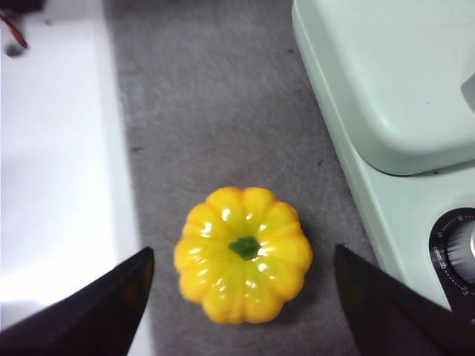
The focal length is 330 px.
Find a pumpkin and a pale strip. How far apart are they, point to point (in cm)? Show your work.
Pumpkin: pixel (243, 254), depth ≈ 18.2 cm
Pale strip: pixel (60, 186), depth ≈ 25.2 cm
Offset in the image plane ≈ 14.1 cm
Depth offset = 25.2 − 18.2 = 7.0 cm
Distance = √(offset in the image plane² + depth offset²) = √(14.1² + 7.0²) = 15.7 cm
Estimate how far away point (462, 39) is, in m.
0.19
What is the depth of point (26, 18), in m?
0.32
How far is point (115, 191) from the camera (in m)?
0.25
